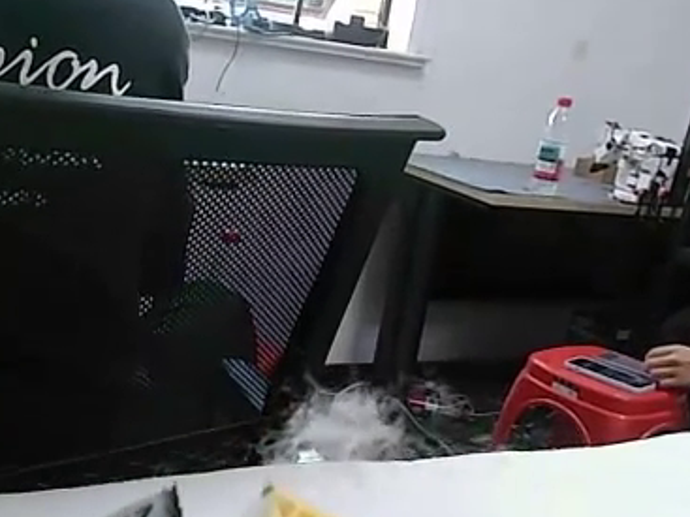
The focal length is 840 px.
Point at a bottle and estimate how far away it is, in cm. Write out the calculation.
Pixel: (549, 158)
Endpoints: (546, 179), (559, 99)
Apparent span = sqrt((559 - 546)^2 + (179 - 99)^2) = 81 px
Actual span: about 17.3 cm
Distance = focal length * actual span / apparent span = 840 * 17.3 / 81 = 179.4 cm
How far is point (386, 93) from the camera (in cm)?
218.1
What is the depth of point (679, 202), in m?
1.98
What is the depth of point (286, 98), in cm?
206.9
